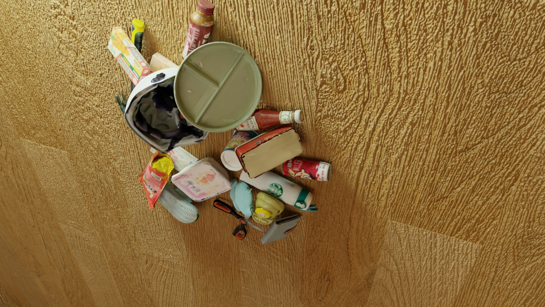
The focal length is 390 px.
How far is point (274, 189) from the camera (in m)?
1.143
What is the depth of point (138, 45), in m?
1.132
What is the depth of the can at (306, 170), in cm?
111.0
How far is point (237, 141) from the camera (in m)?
1.077
